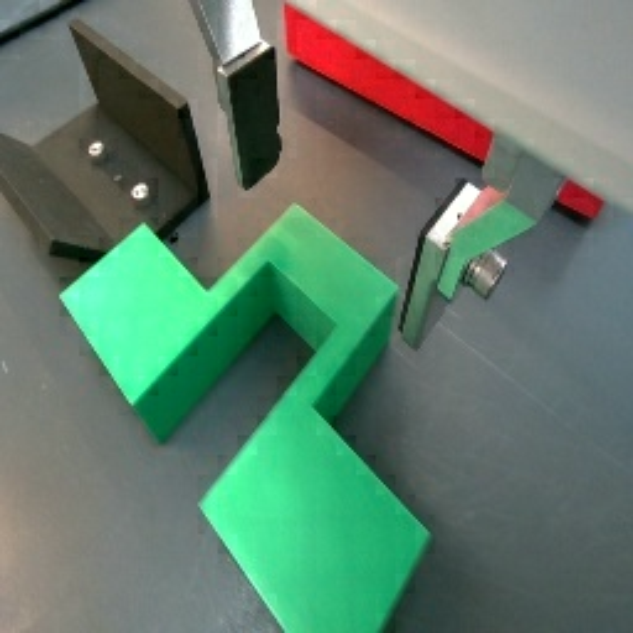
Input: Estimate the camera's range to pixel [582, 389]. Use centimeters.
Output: Approx. 17.0 centimeters
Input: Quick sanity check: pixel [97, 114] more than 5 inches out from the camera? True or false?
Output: True
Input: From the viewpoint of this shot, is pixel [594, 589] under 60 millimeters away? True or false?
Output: False
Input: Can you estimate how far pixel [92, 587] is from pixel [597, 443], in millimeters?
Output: Approx. 205 millimeters
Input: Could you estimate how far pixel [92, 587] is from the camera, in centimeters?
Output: Approx. 14.4 centimeters
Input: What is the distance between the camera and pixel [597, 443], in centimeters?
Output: Approx. 15.9 centimeters
